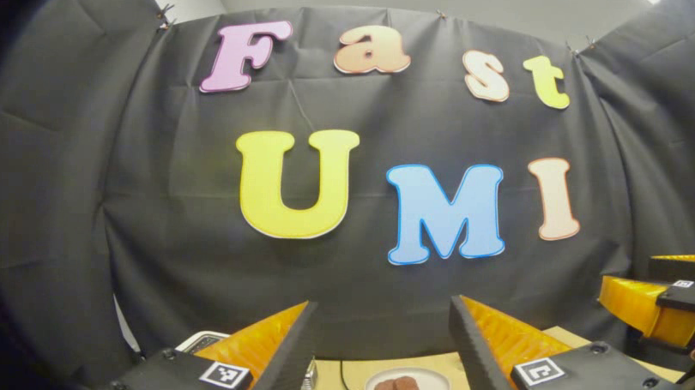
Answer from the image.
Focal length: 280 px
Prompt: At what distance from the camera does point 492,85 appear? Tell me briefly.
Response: 77.0 centimeters.

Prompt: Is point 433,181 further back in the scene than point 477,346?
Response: Yes.

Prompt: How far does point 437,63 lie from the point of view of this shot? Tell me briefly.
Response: Approximately 79.3 centimeters.

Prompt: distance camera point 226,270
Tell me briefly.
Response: The depth is 65.6 centimeters.

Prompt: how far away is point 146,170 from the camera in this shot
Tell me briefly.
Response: That's 66.5 centimeters.

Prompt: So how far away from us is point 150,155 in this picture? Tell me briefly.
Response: Around 67.6 centimeters.

